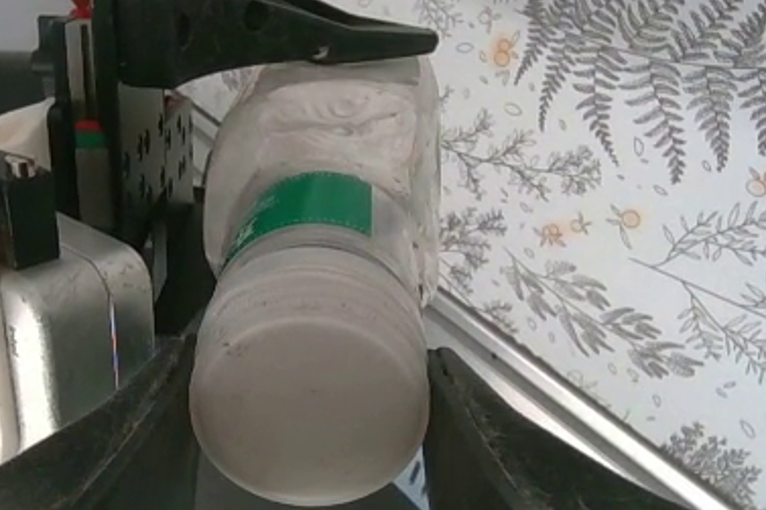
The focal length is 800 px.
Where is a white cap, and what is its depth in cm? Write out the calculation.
Location: (303, 380)
Edge pixels: (309, 248), (309, 504)
Apparent size = 504 - 248 = 256 px
Actual size ≈ 4.3 cm
Distance from the camera = focal length × actual size / apparent size = 800 × 4.3 / 256 = 13.4 cm
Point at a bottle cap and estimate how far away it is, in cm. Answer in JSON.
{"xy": [307, 429], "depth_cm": 13.0}
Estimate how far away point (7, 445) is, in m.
0.143
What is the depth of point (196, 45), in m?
0.183
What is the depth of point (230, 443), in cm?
13.1
